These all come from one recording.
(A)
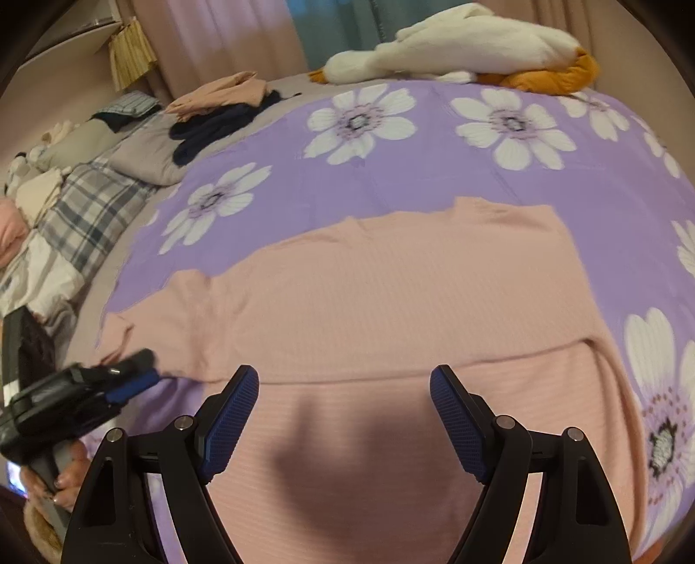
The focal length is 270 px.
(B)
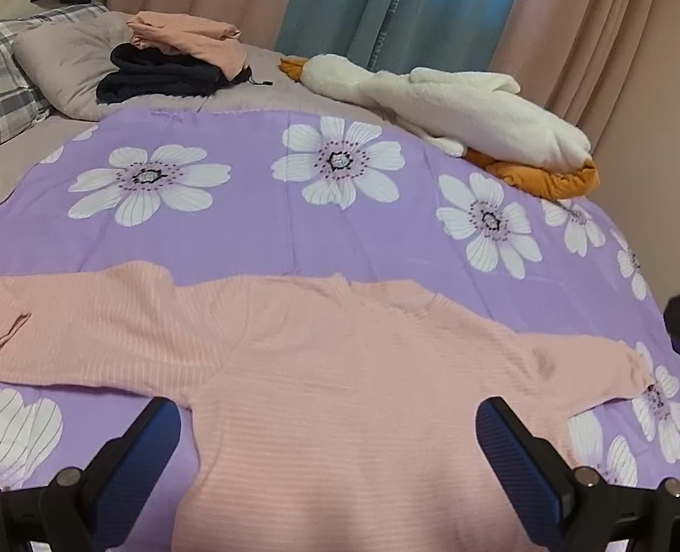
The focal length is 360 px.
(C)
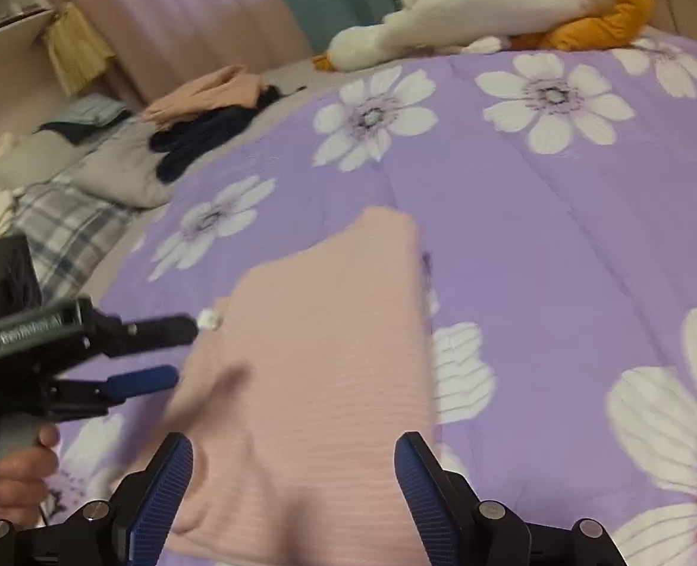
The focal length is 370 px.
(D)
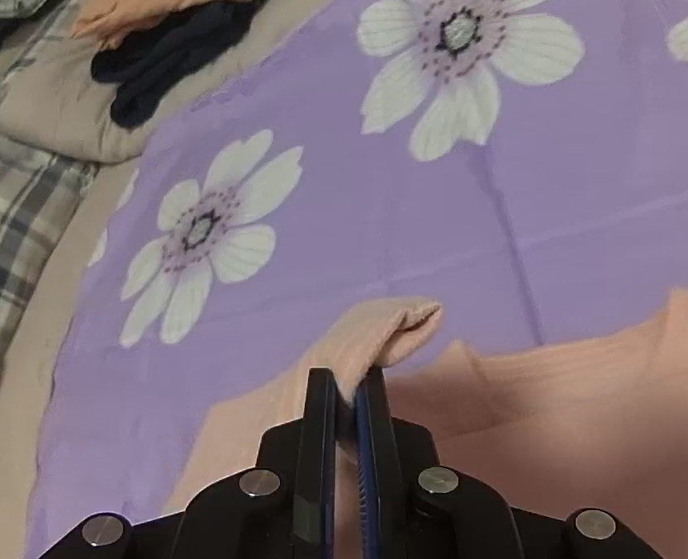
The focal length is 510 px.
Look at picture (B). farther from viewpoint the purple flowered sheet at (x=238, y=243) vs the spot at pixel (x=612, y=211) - the spot at pixel (x=612, y=211)
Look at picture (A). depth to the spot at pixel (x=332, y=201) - 33.2 cm
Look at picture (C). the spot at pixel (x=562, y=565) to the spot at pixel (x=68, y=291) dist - 90.2 cm
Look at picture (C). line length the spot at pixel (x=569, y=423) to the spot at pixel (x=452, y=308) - 11.7 cm
